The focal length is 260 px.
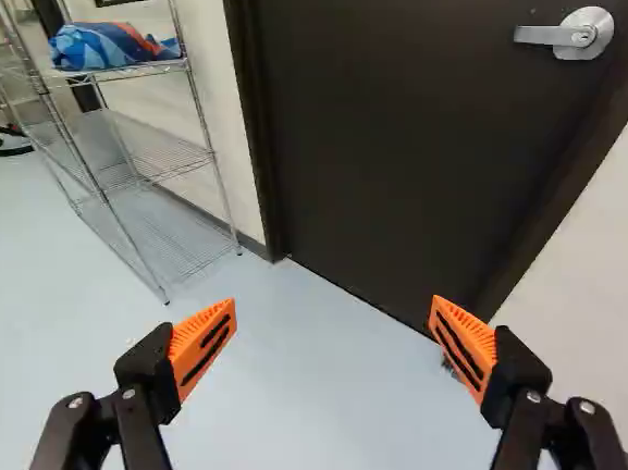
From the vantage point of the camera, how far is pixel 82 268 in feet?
4.126

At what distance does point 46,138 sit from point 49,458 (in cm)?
161.7

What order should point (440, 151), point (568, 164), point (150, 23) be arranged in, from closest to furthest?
point (568, 164) → point (440, 151) → point (150, 23)

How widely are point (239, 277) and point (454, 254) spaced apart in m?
0.872

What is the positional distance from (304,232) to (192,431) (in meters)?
0.753

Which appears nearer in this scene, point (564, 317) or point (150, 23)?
point (564, 317)

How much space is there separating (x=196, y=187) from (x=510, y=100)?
1.315 metres

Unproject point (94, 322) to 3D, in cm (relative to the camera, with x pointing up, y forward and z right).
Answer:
(-33.8, 101.2, -84.5)

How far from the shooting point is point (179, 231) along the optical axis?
4.752 ft

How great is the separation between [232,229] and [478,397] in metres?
1.207

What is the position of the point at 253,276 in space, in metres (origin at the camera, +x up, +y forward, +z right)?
(-0.191, 1.174, -0.274)

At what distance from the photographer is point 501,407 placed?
10.3 centimetres

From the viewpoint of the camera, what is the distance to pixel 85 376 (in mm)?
841

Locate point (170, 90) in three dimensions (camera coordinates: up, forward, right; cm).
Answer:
(57.2, 107.3, -57.0)

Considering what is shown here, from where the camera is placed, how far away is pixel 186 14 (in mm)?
812

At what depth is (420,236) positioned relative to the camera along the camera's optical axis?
0.766 m

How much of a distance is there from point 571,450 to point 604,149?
51.8 cm

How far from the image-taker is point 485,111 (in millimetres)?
526

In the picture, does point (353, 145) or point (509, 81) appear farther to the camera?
point (353, 145)

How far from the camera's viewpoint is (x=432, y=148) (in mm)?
625

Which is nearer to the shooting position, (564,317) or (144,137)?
(564,317)

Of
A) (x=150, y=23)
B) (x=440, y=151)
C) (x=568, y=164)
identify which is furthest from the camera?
(x=150, y=23)

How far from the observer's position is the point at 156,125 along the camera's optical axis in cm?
128.6
